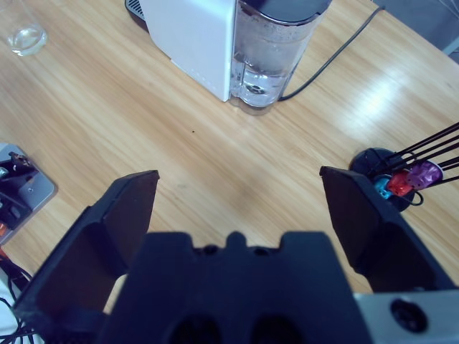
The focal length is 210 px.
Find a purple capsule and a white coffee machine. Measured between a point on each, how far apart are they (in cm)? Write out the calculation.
Purple capsule: at (424, 173), depth ≈ 24.6 cm
White coffee machine: at (241, 48), depth ≈ 25.1 cm
Offset across the image ≈ 26.1 cm
Depth offset = 25.1 - 24.6 = 0.5 cm
Straight-line distance = √(offset across the image² + depth offset²) = √(26.1² + 0.5²) = 26.1 cm
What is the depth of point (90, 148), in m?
0.33
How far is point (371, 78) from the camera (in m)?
0.40
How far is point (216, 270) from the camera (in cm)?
4.8
